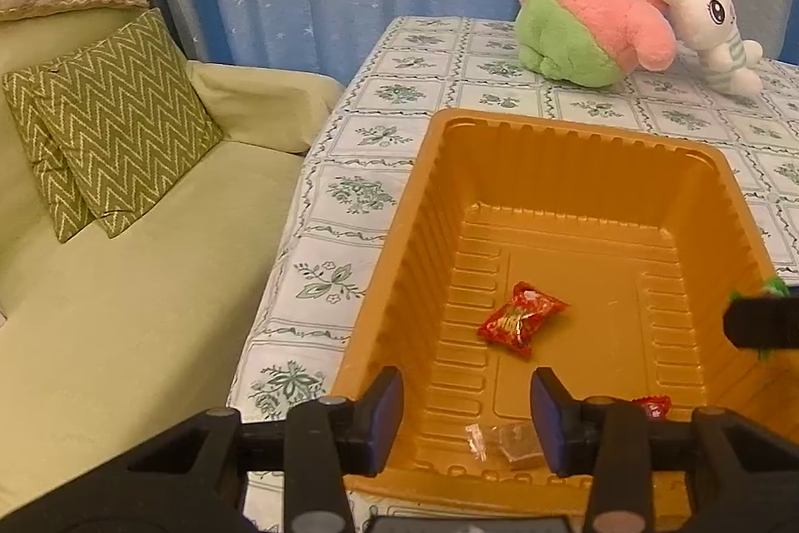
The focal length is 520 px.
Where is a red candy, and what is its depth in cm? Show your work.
Location: (522, 326)
Edges: (500, 345), (542, 292)
Apparent size = √((542 − 500)² + (345 − 292)²) = 68 px
Physical size ≈ 4.0 cm
Distance = focal length × physical size / apparent size = 520 × 4.0 / 68 = 30.6 cm
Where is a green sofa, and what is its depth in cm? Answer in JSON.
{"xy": [71, 314], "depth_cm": 68.4}
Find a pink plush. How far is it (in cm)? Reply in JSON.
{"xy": [594, 18], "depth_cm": 47.3}
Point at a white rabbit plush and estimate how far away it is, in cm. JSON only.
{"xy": [714, 32], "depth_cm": 50.2}
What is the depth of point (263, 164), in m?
1.009
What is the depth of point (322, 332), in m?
0.291
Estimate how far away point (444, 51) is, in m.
0.605
